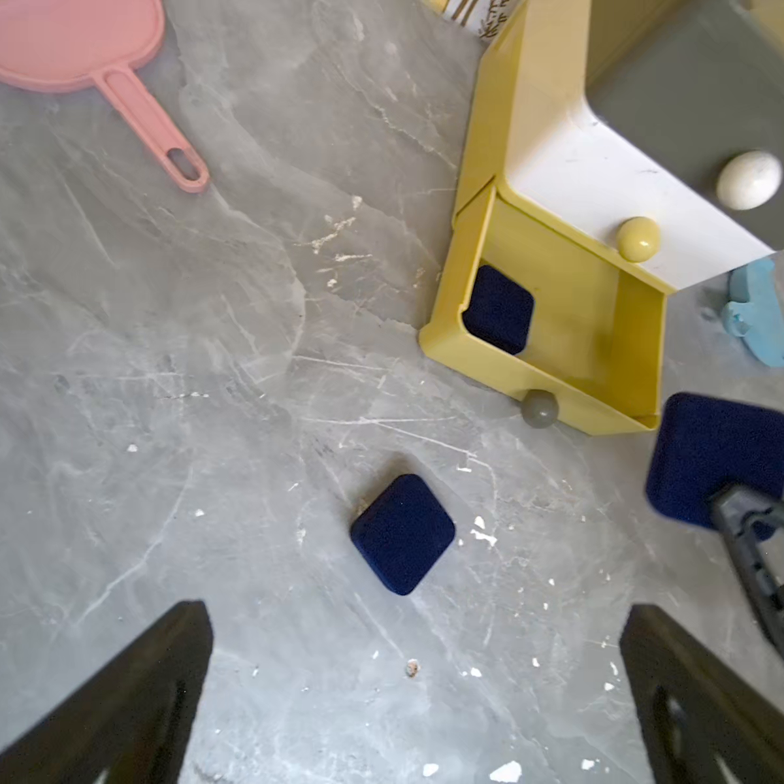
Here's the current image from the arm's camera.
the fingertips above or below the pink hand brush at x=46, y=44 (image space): below
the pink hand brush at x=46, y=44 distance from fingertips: 14.3 in
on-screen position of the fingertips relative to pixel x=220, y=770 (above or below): above
